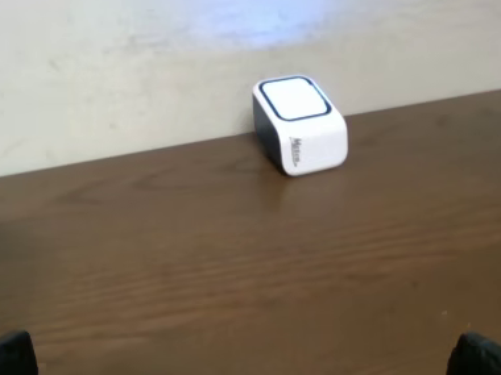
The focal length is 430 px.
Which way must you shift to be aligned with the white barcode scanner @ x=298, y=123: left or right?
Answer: Right.
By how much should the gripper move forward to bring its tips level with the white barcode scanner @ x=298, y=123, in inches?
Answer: 16.4 in.
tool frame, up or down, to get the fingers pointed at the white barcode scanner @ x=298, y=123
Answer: Down.
